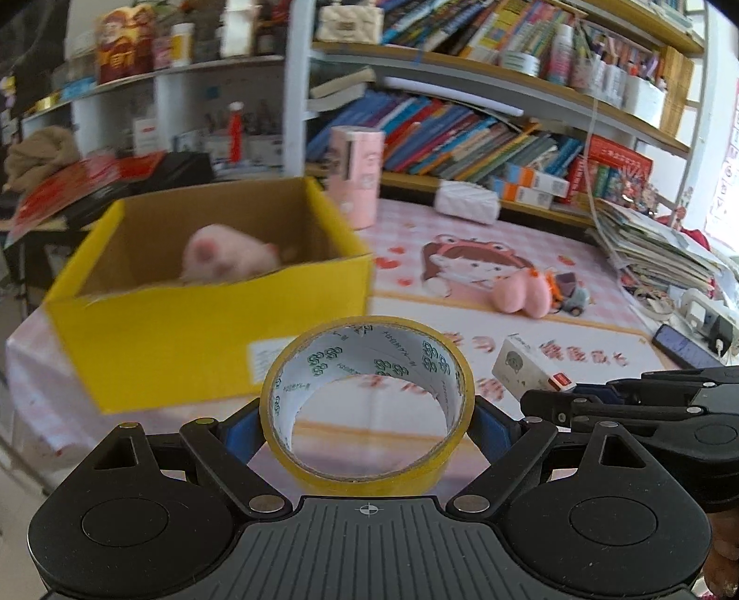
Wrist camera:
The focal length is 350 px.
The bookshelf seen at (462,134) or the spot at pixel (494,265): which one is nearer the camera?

the spot at pixel (494,265)

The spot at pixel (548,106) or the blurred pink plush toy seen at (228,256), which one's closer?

the blurred pink plush toy seen at (228,256)

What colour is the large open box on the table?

Yellow

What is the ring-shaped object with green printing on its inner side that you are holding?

A roll of tape

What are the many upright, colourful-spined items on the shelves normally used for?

They are books, which are normally used for reading and learning.

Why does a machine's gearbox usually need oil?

Oil reduces friction and wear between the gears and helps carry away heat.

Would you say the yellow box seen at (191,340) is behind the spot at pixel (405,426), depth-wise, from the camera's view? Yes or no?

no

